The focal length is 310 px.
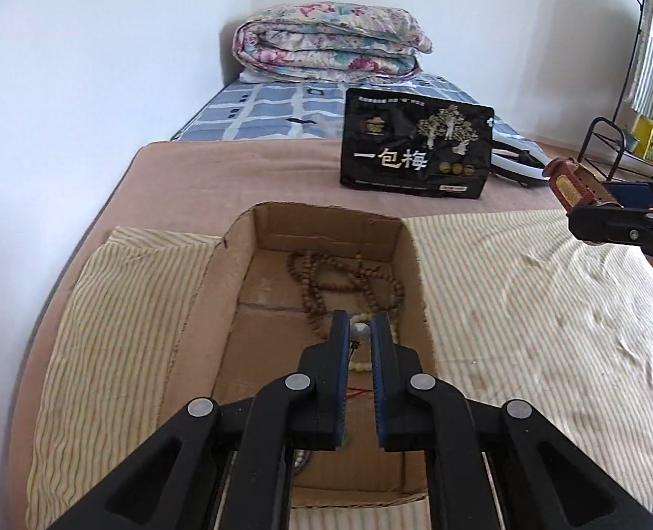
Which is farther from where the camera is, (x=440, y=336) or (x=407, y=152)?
(x=407, y=152)

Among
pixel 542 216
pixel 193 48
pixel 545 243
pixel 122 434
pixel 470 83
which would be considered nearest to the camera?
pixel 122 434

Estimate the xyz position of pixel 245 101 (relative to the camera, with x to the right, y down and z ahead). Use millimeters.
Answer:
(-254, -483, 833)

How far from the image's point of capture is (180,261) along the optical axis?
33.2 centimetres

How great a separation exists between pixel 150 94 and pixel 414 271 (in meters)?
0.62

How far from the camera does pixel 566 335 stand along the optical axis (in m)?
0.27

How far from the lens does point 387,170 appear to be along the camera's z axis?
0.44 meters

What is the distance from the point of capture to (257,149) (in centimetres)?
54.3

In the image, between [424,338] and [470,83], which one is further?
[470,83]

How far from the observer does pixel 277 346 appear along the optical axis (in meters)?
0.27

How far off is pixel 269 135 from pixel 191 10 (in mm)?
469

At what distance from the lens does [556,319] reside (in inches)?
11.40

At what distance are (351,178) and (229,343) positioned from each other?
0.30 meters

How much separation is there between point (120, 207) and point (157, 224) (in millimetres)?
97

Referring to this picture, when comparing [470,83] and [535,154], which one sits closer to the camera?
[535,154]

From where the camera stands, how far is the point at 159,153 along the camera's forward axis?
0.50 meters

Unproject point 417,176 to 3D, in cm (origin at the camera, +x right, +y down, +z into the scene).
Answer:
(13.5, -13.2, 44.1)

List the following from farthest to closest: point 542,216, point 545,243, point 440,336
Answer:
point 542,216 → point 545,243 → point 440,336

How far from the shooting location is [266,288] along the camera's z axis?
1.008 feet

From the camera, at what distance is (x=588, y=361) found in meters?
0.24

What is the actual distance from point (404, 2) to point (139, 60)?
53.33 inches

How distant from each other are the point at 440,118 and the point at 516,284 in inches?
10.16

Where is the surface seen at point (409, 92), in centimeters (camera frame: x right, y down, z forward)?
(29.4, -63.4, 100.0)
